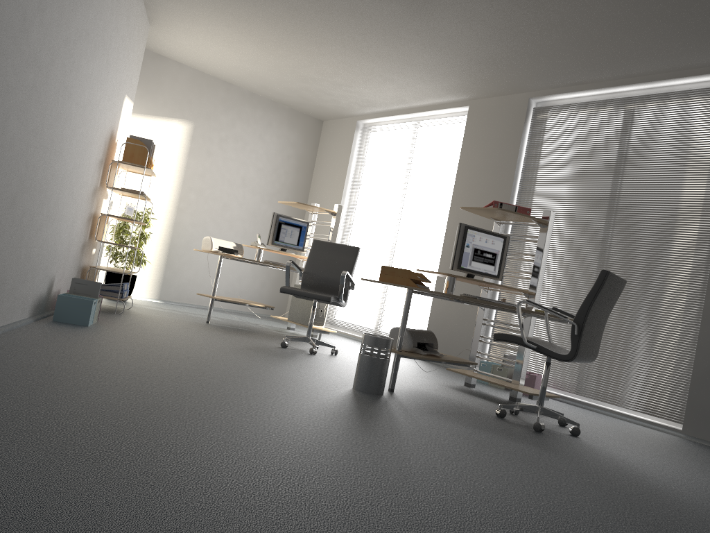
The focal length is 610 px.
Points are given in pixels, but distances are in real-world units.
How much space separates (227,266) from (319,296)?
3313 mm

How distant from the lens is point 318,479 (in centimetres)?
206

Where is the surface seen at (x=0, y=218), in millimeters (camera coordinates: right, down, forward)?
(-1883, -256, 3264)

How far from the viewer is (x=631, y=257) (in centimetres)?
536

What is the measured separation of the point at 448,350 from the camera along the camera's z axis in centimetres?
662

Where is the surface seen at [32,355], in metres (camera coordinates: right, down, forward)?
(-1.65, 0.45, 3.14)

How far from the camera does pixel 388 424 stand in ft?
10.3

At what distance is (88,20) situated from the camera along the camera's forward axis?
4185 millimetres

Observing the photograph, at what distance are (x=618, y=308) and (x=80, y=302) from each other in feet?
14.4

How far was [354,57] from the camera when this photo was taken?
6.39m

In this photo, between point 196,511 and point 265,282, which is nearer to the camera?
point 196,511

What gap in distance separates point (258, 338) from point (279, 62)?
10.5 ft

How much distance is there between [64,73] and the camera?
12.7 feet

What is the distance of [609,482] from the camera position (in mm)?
2816

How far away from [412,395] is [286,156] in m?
5.35

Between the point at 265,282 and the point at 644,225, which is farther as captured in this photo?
the point at 265,282

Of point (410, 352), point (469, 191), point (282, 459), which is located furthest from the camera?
point (469, 191)

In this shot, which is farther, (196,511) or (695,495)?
(695,495)

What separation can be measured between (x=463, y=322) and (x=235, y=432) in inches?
173

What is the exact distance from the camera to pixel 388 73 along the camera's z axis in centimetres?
666

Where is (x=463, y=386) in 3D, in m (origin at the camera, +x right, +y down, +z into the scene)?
(0.92, 1.02, 5.24)

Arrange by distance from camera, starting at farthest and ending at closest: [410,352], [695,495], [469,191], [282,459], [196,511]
[469,191] > [410,352] > [695,495] > [282,459] > [196,511]

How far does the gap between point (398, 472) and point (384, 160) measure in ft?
20.2
